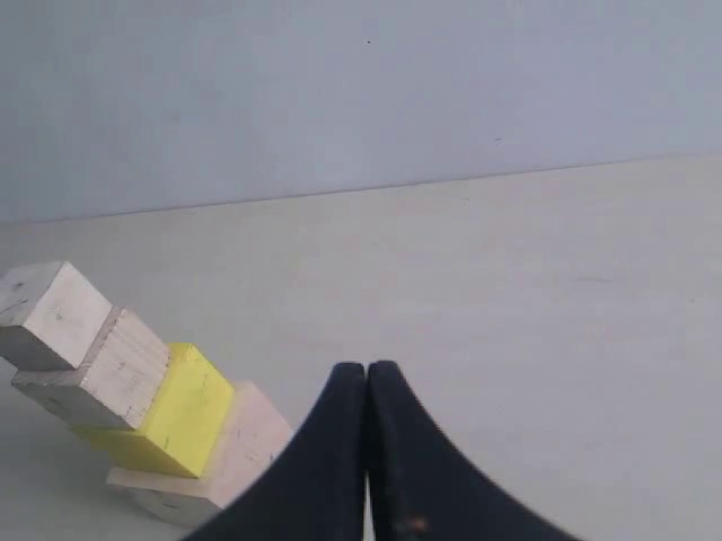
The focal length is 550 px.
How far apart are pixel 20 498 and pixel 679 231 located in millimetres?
591

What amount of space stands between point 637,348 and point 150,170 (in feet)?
1.829

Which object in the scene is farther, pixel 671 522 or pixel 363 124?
pixel 363 124

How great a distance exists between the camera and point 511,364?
417 mm

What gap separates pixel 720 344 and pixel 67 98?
2.164ft

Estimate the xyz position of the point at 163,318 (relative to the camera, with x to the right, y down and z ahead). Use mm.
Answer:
(-203, 73, 579)

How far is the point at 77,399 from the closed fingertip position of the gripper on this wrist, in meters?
0.223

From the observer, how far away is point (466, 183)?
0.576 meters

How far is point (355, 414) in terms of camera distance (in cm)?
9.3

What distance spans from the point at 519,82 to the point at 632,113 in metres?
0.102

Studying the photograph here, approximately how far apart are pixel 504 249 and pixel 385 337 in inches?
5.26

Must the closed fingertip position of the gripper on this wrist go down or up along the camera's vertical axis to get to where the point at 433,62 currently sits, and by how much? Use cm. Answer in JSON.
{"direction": "up", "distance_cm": 19.8}

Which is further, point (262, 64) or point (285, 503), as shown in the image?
point (262, 64)

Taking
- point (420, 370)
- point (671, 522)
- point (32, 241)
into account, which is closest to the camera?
point (671, 522)

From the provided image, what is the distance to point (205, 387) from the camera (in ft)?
1.152

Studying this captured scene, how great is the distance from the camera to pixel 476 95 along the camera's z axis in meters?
0.511

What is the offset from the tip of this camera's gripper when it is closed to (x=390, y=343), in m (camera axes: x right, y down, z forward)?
(0.025, 0.046, 0.345)

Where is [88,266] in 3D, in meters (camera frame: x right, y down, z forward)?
(-0.332, 0.023, 0.689)

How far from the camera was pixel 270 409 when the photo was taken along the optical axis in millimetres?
406

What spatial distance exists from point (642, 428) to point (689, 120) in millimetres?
279

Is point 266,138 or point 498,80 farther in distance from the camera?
point 266,138

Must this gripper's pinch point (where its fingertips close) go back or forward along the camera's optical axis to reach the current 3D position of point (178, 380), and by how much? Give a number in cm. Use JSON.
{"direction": "forward", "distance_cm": 20.9}

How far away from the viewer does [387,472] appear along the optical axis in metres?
0.077

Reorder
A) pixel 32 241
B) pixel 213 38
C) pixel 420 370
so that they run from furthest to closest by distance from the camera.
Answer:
pixel 32 241 → pixel 213 38 → pixel 420 370

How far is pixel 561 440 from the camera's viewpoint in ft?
1.207

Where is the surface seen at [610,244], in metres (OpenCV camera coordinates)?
(0.209, -0.003, 0.465)

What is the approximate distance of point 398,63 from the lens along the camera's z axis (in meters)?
0.504
